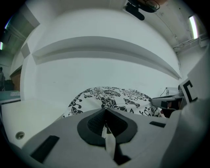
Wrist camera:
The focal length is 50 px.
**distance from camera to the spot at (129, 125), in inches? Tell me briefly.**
Relative to the camera, the spot at (129, 125) sits at a depth of 1.9 inches.

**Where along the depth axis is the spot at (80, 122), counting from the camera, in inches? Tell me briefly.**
Relative to the camera, the spot at (80, 122) sits at a depth of 2.1 inches.

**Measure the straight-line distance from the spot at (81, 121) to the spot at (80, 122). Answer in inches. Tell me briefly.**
Measured point to point, the spot at (81, 121) and the spot at (80, 122) are 0.1 inches apart.

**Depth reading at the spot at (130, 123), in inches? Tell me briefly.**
Seen from the camera, the spot at (130, 123) lies at a depth of 1.9 inches.

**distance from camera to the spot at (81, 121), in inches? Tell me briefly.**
The camera sees the spot at (81, 121) at a depth of 2.2 inches.

